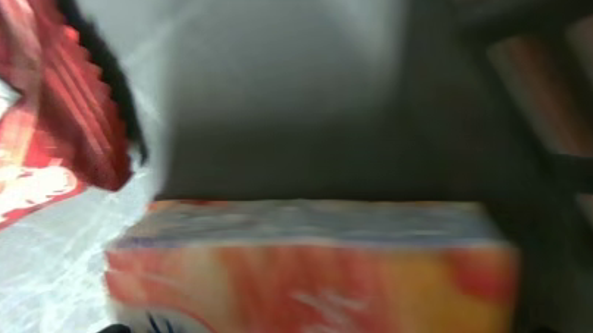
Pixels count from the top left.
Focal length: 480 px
Calculate the distance from point (68, 88) to point (347, 166). Use centimeters. Leave out the unit. 6
How far off is point (68, 88) from whoever took this picture in centimeters? Leave out the unit. 9
Which is further off, point (190, 298) or point (555, 255)? point (555, 255)
Between point (581, 43) and point (347, 166), which is nearer the lens? point (581, 43)
Point (493, 16) — depth in centimeters? Leave out the unit. 8
How far is point (272, 254) from me, looking through this camera in centimeters? Leave out the unit. 8
Estimate the true distance between point (555, 255) and point (272, 254). Use centimeters. Leave out the unit. 7
